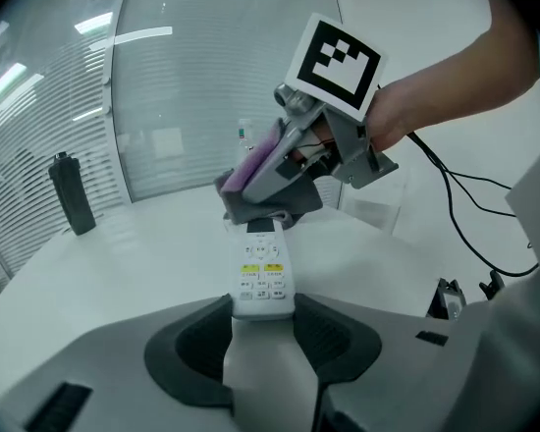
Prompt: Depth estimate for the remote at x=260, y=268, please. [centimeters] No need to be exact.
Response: Roughly 11 centimeters.

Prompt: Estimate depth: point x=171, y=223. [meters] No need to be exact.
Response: Somewhere near 0.24 meters.

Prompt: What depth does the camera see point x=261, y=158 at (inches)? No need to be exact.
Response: I'd say 6 inches.

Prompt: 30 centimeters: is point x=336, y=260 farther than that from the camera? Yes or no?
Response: No

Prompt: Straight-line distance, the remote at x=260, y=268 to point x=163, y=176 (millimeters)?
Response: Straight line: 520 millimeters.

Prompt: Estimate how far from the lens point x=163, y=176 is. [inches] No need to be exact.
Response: I'd say 17 inches.

